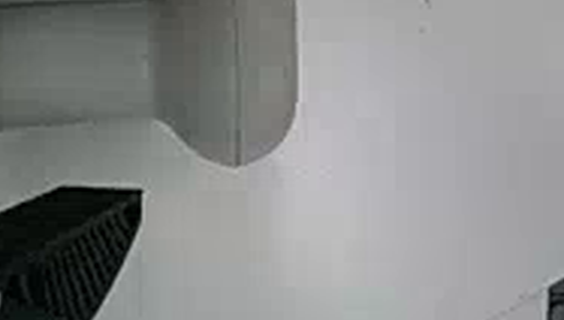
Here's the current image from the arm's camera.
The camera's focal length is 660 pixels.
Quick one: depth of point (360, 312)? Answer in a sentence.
Its depth is about 311 mm.
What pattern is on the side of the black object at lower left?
Ridged
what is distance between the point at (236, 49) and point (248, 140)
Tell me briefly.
Best guess: 25 mm.
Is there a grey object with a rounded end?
Yes, a grey object with a rounded end is at the top of the view.
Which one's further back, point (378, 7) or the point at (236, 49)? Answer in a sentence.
It's point (378, 7).
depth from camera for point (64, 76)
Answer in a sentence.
It's about 157 mm away.
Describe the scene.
A mostly bare, pale grey surface fills the view. A grey shape with a rounded end and a thin line down it extends from the top left, and a black ridged object sits at the lower left. A small part of something dark shows at the lower right edge.
